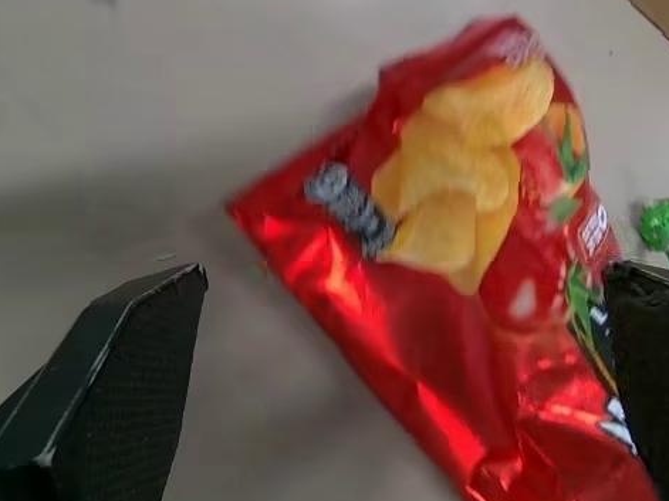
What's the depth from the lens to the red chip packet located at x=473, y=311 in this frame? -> 135 mm
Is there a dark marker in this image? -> no
